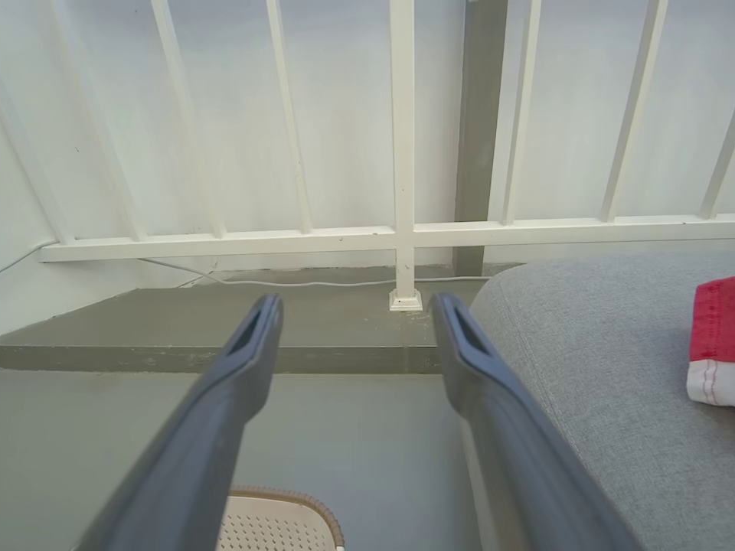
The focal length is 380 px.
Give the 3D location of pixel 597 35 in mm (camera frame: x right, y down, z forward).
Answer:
(460, -480, 757)

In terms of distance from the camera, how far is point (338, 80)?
84.2cm

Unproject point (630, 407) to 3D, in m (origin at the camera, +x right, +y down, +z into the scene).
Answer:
(0.187, 0.094, 0.274)

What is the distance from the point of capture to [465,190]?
895 millimetres

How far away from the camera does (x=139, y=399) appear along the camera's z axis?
735mm

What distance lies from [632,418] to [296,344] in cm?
58.3

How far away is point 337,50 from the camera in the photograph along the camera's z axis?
81.1 cm

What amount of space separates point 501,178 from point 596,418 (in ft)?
2.333

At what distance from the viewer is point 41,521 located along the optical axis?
530mm

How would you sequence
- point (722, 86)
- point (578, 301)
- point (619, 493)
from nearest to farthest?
point (619, 493) → point (578, 301) → point (722, 86)

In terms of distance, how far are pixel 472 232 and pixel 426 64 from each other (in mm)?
391

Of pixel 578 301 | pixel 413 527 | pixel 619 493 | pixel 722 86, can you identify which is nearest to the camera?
pixel 619 493

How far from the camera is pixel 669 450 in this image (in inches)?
9.54

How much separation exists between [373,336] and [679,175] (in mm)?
810

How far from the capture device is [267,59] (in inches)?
32.24

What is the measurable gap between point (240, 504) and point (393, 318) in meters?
0.462

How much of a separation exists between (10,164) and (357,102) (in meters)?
0.755

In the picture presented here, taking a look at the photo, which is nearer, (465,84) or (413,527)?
(413,527)

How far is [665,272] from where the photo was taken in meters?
0.400

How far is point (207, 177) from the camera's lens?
72.0 centimetres

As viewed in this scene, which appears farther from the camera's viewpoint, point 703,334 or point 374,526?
point 374,526

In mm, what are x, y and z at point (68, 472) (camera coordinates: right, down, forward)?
(-517, 343, 601)

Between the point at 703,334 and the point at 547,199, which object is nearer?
the point at 703,334
